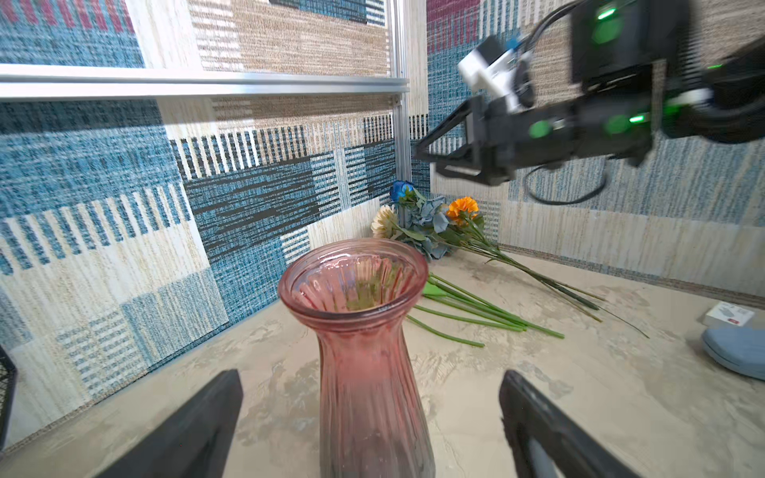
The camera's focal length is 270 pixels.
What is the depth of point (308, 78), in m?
0.50
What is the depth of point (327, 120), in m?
0.62
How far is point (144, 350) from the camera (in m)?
0.43
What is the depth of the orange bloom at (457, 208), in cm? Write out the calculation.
Physical size ≈ 7.4 cm
Edge pixels: (445, 212), (477, 204)
Apparent size = √((477 - 445)² + (212 - 204)²) = 33 px
Distance = focal length × physical size / apparent size = 270 × 7.4 / 33 = 60.5 cm
